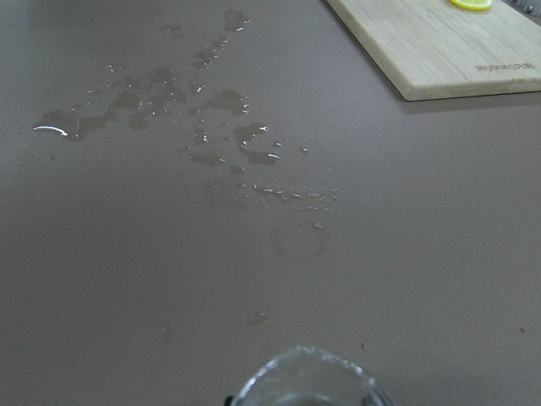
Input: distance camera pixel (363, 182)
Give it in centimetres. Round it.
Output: 30 cm.
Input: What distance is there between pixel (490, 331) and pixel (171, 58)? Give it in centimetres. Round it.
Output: 37 cm.
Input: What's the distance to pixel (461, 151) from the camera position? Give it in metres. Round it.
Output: 0.33 m.
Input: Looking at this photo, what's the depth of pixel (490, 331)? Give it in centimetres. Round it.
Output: 22 cm.
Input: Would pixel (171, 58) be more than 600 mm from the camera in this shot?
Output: No.
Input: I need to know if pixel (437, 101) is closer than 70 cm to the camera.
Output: Yes.
